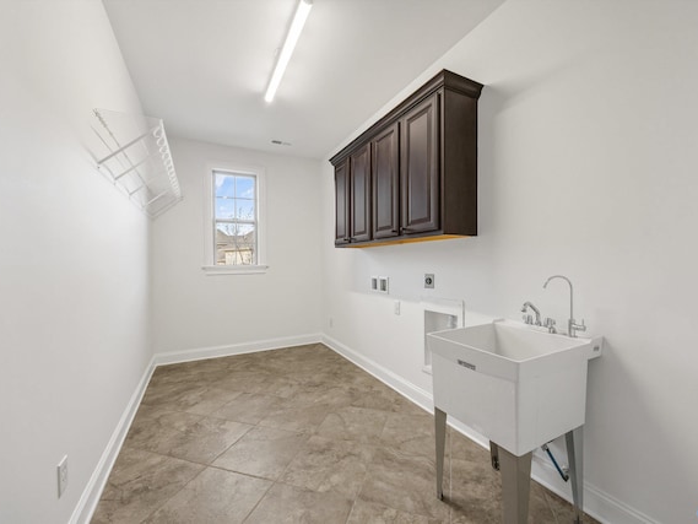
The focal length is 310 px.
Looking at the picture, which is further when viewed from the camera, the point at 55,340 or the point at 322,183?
the point at 322,183

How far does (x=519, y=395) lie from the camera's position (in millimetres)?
1226

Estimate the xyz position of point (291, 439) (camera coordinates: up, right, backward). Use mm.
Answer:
(-1244, -402, -2193)

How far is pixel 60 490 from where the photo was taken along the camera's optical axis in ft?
4.23

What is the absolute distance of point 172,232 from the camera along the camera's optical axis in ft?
12.9

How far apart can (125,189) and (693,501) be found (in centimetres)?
364

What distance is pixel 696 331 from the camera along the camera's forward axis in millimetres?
1206

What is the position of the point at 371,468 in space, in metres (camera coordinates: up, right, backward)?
(-1.24, 0.13, -1.88)

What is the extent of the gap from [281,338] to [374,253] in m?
2.07

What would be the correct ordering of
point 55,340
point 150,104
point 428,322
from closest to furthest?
point 55,340, point 428,322, point 150,104

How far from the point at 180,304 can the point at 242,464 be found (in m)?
2.60

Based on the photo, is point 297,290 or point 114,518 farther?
point 297,290

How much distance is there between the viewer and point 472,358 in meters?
1.39

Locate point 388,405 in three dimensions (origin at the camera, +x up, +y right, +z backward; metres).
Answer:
(-1.23, 0.34, -2.67)

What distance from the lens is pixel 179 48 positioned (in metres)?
2.31

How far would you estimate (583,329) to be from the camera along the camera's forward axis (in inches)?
60.4

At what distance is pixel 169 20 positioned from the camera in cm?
204

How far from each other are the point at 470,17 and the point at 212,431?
338 centimetres

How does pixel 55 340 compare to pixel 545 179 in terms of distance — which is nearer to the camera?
pixel 55 340

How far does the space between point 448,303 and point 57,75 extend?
2485mm

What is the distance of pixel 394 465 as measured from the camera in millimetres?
1891

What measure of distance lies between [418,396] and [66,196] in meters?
2.65

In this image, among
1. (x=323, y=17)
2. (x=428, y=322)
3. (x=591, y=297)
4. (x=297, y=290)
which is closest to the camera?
(x=591, y=297)
